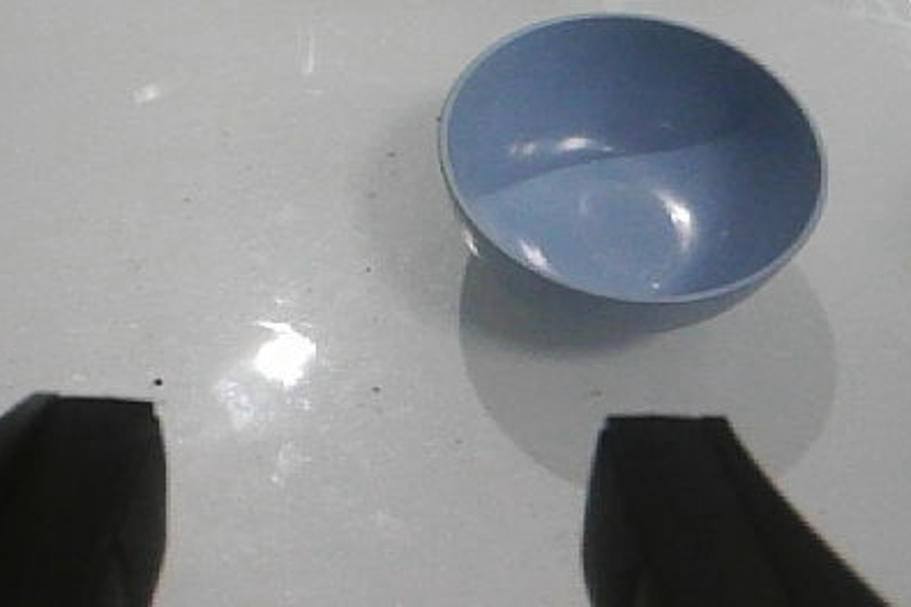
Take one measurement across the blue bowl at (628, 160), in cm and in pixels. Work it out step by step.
Actual size ~ 13.3 cm
Opposite edges: (448, 97), (810, 228)
Size in the image = sqrt((810 - 448)**2 + (228 - 97)**2) = 385 px
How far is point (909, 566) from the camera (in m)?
0.363
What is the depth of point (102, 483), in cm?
10.0
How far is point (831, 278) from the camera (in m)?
0.431
